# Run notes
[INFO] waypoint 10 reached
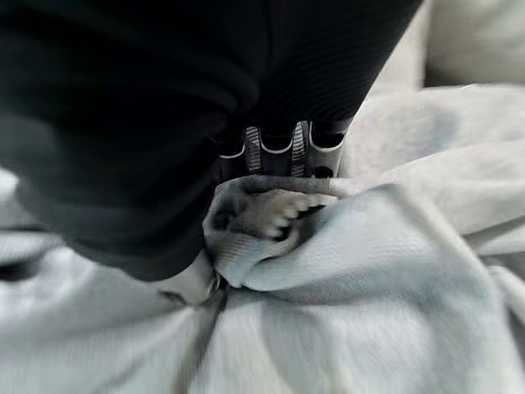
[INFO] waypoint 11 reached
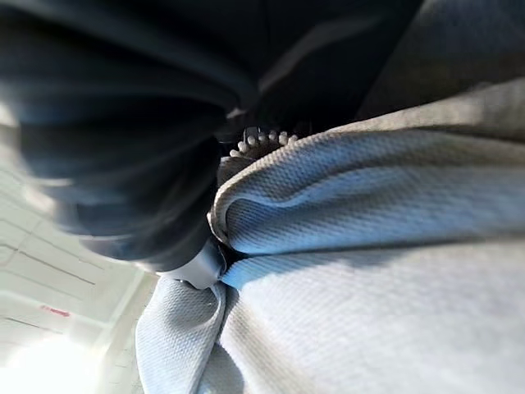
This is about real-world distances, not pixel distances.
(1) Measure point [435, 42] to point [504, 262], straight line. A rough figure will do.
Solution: About 71 millimetres.
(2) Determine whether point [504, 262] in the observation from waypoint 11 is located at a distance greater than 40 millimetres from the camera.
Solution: yes
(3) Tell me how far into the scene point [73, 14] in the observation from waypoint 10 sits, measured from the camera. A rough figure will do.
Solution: I'd estimate 36 millimetres.
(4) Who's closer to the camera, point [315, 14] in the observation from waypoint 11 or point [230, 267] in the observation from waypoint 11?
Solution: Point [315, 14] in the observation from waypoint 11, it seems.
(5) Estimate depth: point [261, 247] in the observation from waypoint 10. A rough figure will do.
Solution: Depth: 80 millimetres.
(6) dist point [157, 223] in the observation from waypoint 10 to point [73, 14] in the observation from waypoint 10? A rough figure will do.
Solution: About 44 millimetres, straight-line.
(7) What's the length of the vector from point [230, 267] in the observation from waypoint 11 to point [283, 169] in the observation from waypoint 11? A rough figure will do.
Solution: I'd say 44 millimetres.
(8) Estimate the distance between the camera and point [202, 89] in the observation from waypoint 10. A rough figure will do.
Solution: Its depth is about 52 millimetres.
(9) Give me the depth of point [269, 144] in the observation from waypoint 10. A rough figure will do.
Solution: It's about 97 millimetres away.
